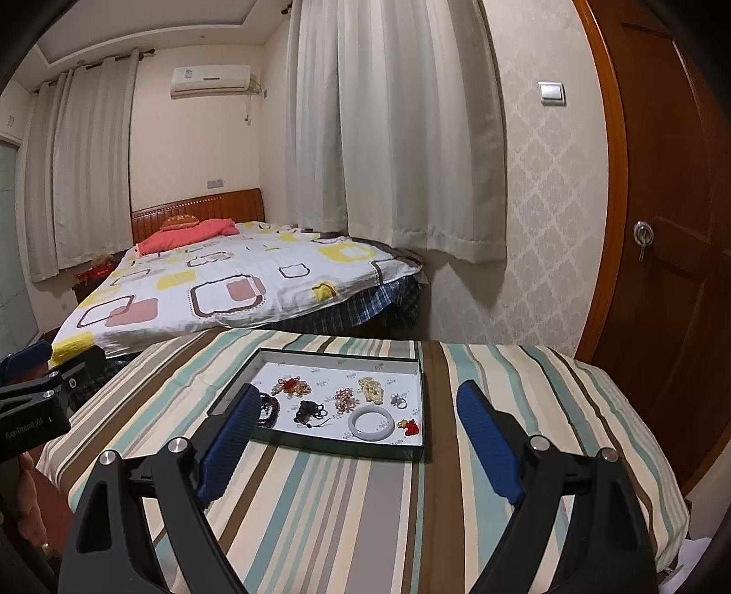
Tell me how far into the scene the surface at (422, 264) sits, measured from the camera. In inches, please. 45.9 in
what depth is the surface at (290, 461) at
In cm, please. 34.8 cm
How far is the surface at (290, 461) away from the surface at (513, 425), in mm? 350 mm
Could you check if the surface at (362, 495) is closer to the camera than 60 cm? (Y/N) Y
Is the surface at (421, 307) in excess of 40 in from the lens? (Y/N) Y
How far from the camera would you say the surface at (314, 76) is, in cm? 125.3 cm
